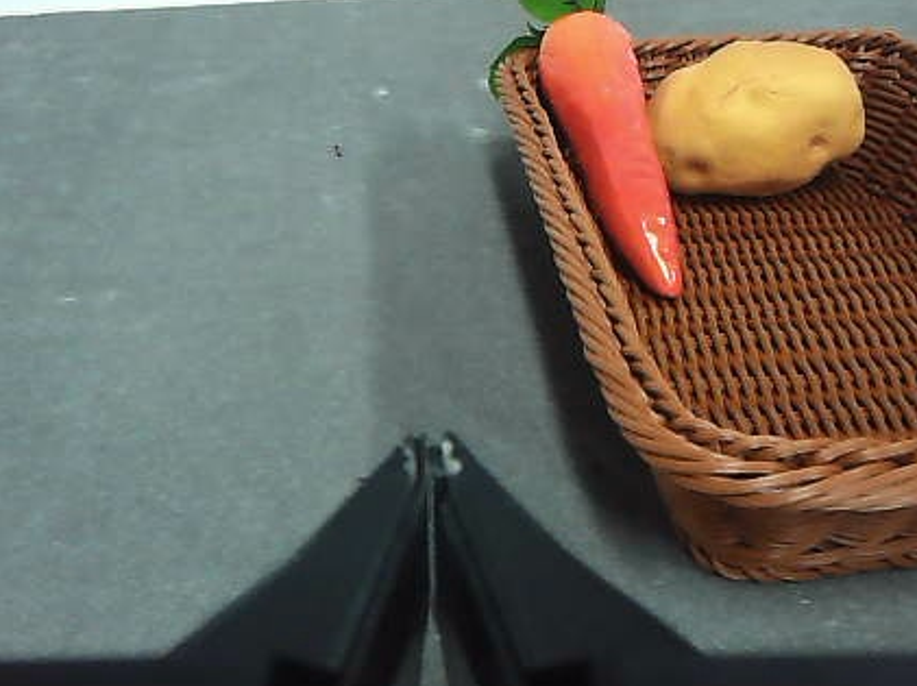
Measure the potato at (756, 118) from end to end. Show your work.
Real span ≈ 8.5 cm
Edges: (652, 118), (863, 118)
Span in pixels = 863 - 652 = 211 px
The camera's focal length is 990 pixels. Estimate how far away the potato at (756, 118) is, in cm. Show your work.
Distance = focal length * real span / span in pixels = 990 * 8.5 / 211 = 39.9 cm
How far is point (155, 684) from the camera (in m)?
0.055
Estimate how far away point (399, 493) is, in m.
0.110
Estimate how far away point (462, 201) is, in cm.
45.8
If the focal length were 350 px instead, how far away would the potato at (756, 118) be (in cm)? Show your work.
Distance = focal length * real span / span in pixels = 350 * 8.5 / 211 = 14.1 cm
